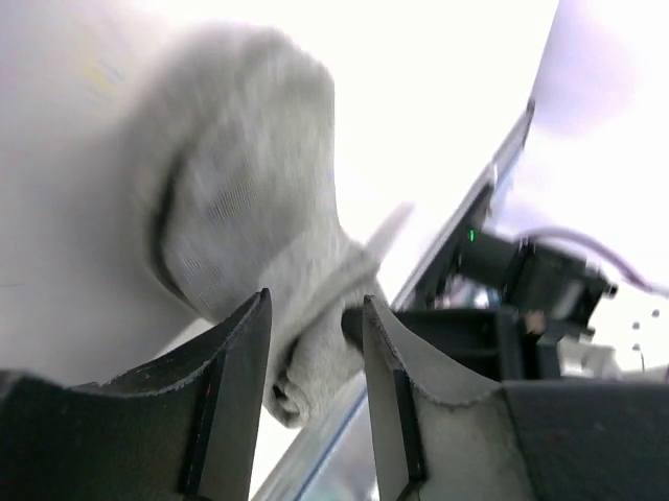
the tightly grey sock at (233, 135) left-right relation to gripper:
Left.
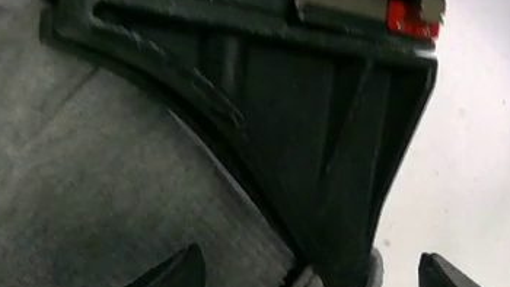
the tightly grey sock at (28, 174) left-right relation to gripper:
Left.
